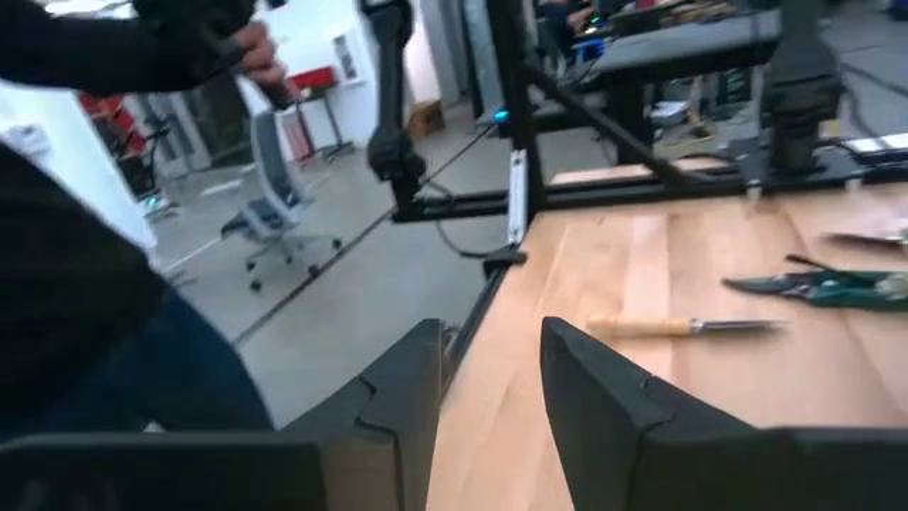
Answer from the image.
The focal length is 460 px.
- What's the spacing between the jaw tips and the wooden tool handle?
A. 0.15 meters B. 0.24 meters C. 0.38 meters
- C
